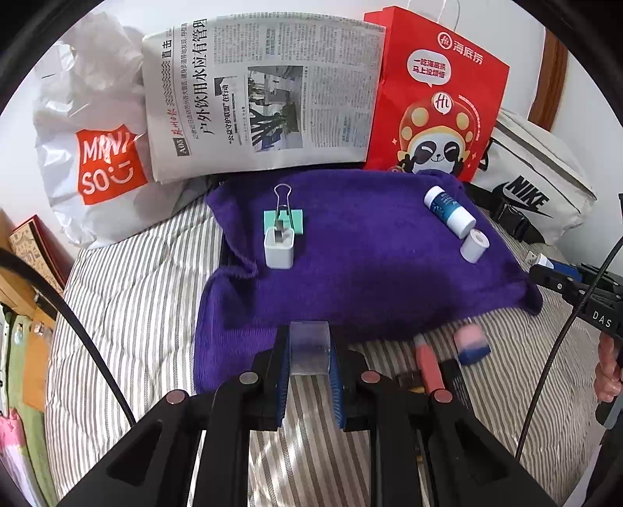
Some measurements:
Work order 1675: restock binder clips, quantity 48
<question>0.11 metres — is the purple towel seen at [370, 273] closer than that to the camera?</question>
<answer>Nope.</answer>
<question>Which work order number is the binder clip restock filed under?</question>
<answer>The binder clip restock is filed under work order 1675.</answer>
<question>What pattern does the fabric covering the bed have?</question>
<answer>Thin stripes</answer>
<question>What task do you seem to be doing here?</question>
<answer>Handling small items on a cloth</answer>
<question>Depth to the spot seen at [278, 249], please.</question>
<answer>About 0.205 metres.</answer>
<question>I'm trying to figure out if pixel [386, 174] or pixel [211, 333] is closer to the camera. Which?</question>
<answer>Pixel [211, 333].</answer>
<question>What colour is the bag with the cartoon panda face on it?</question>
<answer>The bag with the panda face is red.</answer>
